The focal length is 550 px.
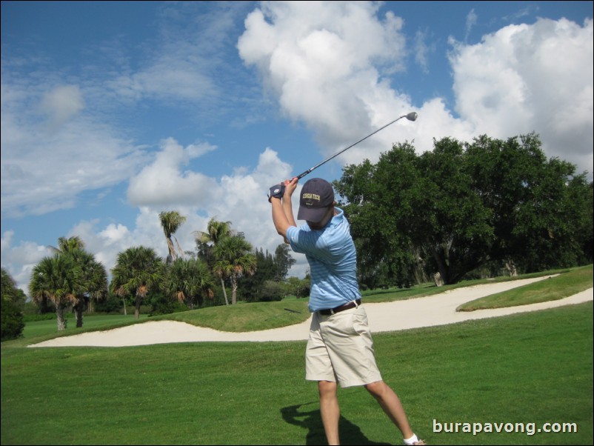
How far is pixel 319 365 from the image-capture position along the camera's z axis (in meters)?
4.62

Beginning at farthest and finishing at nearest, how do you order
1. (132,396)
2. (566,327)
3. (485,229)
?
(485,229) > (132,396) > (566,327)

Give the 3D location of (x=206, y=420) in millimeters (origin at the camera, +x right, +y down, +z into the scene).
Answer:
(-873, 1900, 5297)

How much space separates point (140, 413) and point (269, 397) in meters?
1.82

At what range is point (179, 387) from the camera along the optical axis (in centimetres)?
794

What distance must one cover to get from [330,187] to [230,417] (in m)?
2.60

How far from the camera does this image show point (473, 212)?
36125 mm

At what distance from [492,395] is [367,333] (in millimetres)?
1587

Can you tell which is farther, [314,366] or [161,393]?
[161,393]

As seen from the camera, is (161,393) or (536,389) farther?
(161,393)

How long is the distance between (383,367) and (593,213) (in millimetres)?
4519

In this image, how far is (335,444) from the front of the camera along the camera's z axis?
4258 millimetres

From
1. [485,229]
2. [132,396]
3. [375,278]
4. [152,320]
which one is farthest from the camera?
[375,278]

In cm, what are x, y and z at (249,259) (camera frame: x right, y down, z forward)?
(-388, 303, 4541)

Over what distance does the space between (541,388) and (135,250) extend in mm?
37173

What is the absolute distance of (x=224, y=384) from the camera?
8047mm

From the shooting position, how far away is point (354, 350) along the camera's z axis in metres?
4.46

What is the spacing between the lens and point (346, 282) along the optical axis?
4.64 meters

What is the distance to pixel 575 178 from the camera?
3238cm

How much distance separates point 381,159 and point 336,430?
40.1 m

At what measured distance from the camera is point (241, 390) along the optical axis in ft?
24.4

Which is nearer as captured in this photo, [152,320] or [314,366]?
[314,366]

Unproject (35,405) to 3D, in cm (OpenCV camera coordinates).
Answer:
(-195, 136, 411)
